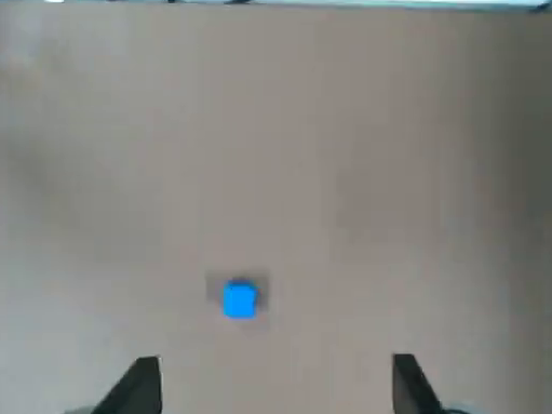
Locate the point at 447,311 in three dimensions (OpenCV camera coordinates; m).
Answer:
(0.134, 0.082, 0.315)

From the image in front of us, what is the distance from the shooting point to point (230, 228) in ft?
1.039

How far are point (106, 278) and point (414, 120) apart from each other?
0.262 meters

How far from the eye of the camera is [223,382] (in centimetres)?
31.4

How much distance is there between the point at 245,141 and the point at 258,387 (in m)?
0.186

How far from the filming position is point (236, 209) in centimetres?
31.8

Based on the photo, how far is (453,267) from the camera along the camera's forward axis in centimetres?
31.7

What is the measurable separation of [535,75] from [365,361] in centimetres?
26.8

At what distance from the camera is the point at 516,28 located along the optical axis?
12.93 inches

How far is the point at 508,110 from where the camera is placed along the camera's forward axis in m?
0.325

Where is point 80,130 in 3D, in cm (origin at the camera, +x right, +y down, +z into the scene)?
(-14.5, -5.7, 32.0)

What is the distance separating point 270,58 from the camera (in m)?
0.325

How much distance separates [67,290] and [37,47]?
0.182 meters

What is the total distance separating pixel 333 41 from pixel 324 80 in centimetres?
3.2

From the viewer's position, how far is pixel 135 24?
1.062 ft

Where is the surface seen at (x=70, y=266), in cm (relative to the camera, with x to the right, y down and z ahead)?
(-15.0, 4.4, 31.4)

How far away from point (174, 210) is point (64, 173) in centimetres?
8.5

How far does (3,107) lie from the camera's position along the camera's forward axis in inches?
12.59
